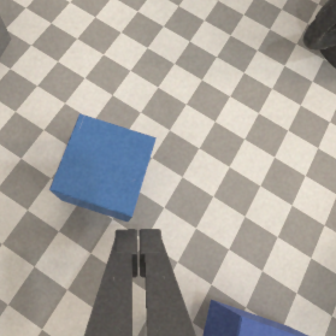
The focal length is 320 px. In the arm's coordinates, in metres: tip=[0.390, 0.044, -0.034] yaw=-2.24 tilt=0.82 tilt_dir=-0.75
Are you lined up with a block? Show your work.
Block: at (102, 168)
Spot straight below the gripper: (134, 241)
Offset right in the picture: about -0.017 m
Offset up in the picture: about 0.033 m
Picture right, in the arm's axes = (cos(yaw), sin(yaw)) = (cos(-2.24), sin(-2.24)) = (-0.620, -0.784)
Picture up, in the arm's axes = (-sin(yaw), cos(yaw)) = (0.784, -0.620)
Move = offset right * picture right + offset up * picture up = -0.017 * (-0.620, -0.784) + 0.033 * (0.784, -0.620) = (0.036, -0.007) m
Target = tip + move = (0.390, 0.044) + (0.036, -0.007) = (0.426, 0.037) m
Length of the move = sqrt(0.036^2 + (-0.007)^2) = 0.037 m
Lined up (within 0.02 m)? 0.037 >= 0.02, so no
